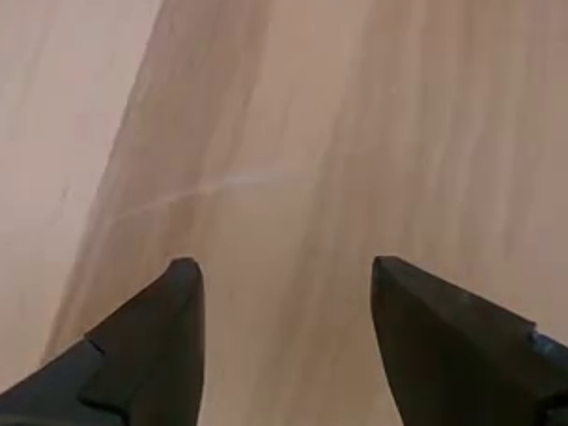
camera depth of point 189,410:
9.0 centimeters
camera depth of point 417,385:
8.8 centimeters
camera depth of point 114,62:
13.6 centimeters
camera depth of point 154,312:
8.0 centimeters
